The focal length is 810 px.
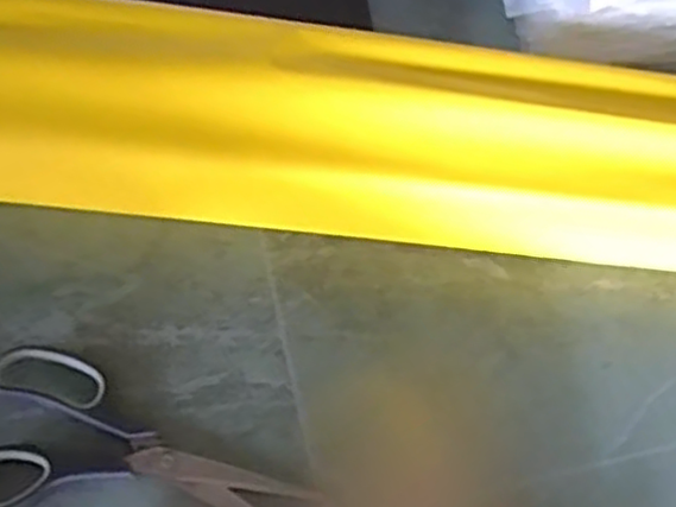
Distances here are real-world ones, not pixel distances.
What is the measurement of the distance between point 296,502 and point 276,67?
27.4cm

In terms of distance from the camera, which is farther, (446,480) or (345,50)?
(345,50)

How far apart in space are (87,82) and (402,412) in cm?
29.6

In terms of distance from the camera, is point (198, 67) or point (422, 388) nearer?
point (422, 388)

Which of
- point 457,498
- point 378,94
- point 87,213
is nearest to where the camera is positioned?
point 457,498

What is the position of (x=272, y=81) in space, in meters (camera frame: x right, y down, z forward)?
(-0.041, -0.110, 0.535)

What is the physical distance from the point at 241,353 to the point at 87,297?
0.11 meters

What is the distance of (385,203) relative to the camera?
53.6cm

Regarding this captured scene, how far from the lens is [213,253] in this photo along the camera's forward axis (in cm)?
55.3

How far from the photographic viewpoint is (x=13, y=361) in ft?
1.64

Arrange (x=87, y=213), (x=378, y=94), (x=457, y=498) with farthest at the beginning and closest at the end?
(x=87, y=213) > (x=378, y=94) > (x=457, y=498)

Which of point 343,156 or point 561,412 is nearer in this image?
point 561,412

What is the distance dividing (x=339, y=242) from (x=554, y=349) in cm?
15.9

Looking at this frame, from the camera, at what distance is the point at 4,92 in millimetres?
556

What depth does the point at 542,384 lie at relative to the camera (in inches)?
19.05

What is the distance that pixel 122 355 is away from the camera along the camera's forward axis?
51.4 centimetres

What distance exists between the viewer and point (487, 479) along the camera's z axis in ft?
1.49

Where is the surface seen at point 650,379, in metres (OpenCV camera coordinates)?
(0.192, 0.078, 0.483)

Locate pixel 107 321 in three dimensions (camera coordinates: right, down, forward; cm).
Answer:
(-14.4, 4.3, 52.8)

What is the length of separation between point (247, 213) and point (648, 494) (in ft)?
1.01

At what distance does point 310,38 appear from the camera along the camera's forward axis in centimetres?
54.1

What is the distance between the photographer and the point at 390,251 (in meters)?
0.55

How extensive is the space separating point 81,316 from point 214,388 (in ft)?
0.34
